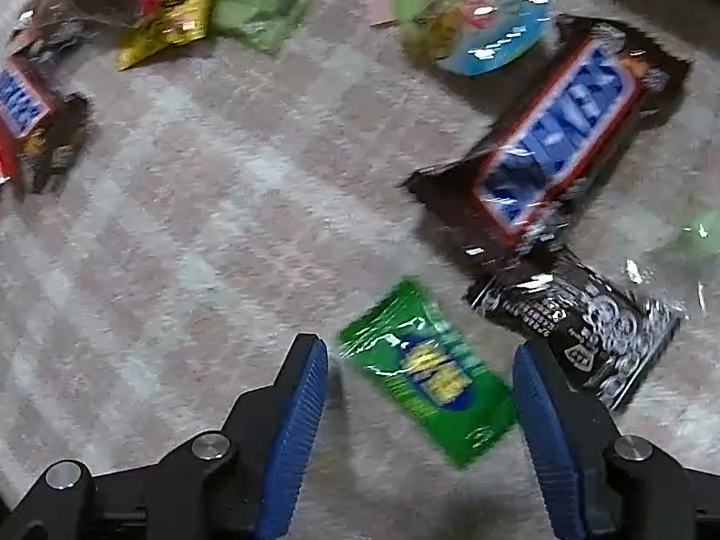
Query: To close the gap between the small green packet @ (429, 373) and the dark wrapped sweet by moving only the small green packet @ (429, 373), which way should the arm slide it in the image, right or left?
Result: right
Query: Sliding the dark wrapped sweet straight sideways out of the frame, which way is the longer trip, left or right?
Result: left
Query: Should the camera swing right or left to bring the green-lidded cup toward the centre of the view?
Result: right
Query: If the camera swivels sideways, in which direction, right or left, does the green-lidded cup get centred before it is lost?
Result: right
